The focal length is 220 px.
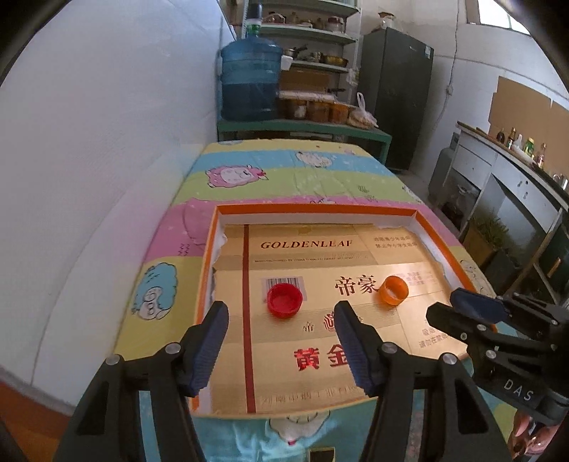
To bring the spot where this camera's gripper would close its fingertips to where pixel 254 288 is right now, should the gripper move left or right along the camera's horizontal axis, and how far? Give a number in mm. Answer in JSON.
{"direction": "left", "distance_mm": 26}

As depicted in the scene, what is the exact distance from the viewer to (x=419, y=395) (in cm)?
13.0

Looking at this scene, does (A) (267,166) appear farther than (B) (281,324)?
Yes

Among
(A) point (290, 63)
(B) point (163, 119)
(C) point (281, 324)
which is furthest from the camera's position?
(A) point (290, 63)

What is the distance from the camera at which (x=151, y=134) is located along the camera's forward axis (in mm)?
248

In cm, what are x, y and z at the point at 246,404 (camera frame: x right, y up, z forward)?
(-2.6, -11.6, 13.1)

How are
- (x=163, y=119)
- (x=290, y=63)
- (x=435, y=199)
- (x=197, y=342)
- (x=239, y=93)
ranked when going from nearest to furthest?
(x=197, y=342) < (x=163, y=119) < (x=239, y=93) < (x=290, y=63) < (x=435, y=199)

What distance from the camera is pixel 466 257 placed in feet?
0.90

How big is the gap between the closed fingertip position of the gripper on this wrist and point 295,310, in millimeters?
54

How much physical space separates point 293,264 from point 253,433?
16.9 cm

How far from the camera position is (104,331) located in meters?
0.14

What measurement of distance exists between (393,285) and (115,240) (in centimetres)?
29.9

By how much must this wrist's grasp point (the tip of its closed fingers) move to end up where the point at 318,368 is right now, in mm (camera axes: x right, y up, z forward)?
(30, -63, 26)

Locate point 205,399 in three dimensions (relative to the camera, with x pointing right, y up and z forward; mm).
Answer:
(-56, -111, 124)

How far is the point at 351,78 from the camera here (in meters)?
1.42

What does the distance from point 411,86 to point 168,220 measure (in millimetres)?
2226

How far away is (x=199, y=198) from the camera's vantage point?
33.7 cm

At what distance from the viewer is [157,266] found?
224mm

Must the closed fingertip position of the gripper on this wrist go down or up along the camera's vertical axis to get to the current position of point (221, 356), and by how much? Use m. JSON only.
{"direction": "down", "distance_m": 0.053}

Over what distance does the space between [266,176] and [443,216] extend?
1.43m

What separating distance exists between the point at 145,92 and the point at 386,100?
200.0 centimetres

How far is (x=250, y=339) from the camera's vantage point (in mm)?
170

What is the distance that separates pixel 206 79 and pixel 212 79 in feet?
0.35

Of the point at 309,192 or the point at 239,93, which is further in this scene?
the point at 239,93

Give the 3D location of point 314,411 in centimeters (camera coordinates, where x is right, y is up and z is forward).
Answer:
(2.4, -11.9, 12.6)

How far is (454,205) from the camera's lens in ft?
3.82

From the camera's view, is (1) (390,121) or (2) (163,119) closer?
(2) (163,119)
